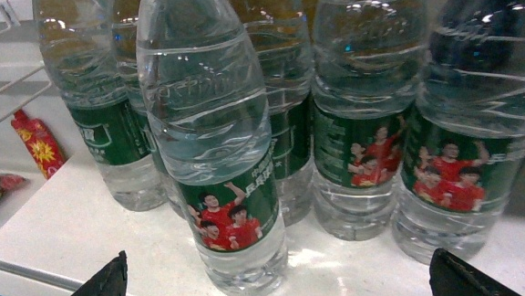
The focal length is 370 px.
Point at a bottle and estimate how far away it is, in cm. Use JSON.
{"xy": [370, 20], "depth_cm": 18.1}
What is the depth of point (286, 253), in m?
0.266
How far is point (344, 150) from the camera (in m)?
0.225
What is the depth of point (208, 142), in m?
0.168
